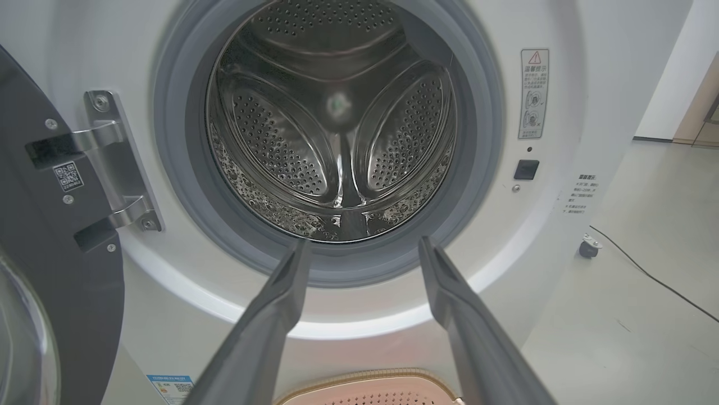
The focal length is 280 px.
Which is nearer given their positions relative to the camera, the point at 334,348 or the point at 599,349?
the point at 334,348

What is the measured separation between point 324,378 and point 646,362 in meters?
0.978

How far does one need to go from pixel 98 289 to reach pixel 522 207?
16.96 inches

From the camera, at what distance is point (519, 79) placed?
24.4 cm

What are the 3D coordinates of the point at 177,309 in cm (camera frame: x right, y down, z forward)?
(-23.6, 12.1, 34.4)

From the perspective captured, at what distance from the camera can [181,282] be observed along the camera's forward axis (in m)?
0.328

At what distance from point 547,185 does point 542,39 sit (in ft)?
0.471

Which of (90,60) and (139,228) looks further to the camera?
(139,228)

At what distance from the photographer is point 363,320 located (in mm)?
402

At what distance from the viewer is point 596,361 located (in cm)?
73.2

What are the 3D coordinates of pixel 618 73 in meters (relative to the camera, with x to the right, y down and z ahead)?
(0.228, -0.126, 0.229)

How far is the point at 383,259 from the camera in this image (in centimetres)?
35.9

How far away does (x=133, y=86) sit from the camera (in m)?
0.223

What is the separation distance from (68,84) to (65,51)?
26 millimetres

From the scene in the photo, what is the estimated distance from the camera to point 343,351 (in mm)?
424

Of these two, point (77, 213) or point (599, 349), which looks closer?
point (77, 213)

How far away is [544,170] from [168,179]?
1.283 ft

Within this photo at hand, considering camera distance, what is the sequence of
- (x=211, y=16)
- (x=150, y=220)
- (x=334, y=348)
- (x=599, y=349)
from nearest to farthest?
(x=211, y=16) → (x=150, y=220) → (x=334, y=348) → (x=599, y=349)

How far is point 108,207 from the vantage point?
0.235 m

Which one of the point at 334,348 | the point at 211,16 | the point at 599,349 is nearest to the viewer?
the point at 211,16

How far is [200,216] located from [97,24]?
0.603 ft

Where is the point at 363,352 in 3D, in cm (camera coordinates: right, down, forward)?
(0.5, 21.7, 43.1)

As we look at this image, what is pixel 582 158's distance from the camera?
27.3 cm
